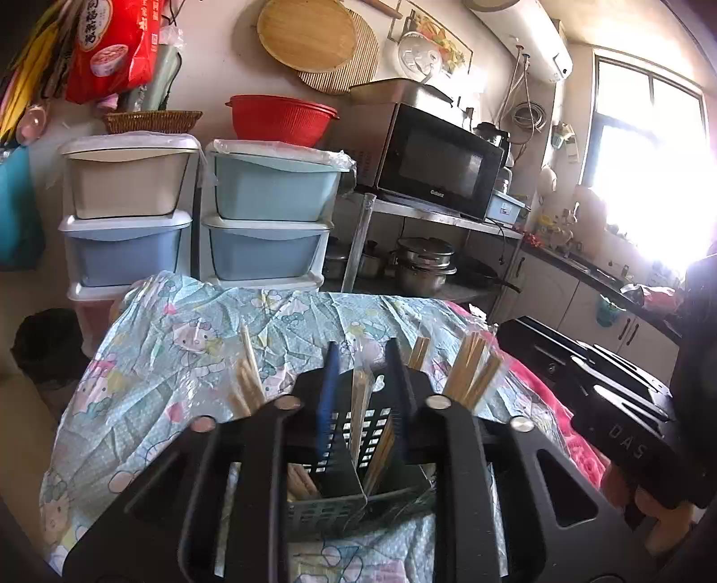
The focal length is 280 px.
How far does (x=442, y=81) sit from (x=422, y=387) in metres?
1.483

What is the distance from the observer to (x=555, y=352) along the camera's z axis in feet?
0.357

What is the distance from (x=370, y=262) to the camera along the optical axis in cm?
109.1

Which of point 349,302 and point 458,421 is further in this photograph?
point 349,302

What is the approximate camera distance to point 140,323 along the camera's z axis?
0.344 meters

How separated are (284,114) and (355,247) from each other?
0.387 meters

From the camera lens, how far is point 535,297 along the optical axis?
4.499ft

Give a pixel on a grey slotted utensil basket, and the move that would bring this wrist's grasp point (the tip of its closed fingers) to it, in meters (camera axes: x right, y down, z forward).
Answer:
[341,507], offset (-0.011, 0.115, 0.012)

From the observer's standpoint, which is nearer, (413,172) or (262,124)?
(262,124)

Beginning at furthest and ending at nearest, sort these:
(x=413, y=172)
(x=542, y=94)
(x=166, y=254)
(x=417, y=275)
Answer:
1. (x=542, y=94)
2. (x=417, y=275)
3. (x=413, y=172)
4. (x=166, y=254)

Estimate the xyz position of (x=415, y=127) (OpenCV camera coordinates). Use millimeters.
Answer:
(157, -433, 656)

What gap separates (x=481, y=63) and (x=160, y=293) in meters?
1.861

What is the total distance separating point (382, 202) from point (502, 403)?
554mm

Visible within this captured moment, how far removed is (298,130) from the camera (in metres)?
0.561

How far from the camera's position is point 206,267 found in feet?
2.010

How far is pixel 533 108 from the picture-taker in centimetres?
128.0

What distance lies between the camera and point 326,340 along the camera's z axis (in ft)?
1.510

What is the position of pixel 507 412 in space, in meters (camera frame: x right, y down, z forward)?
(0.242, 0.205, 0.367)
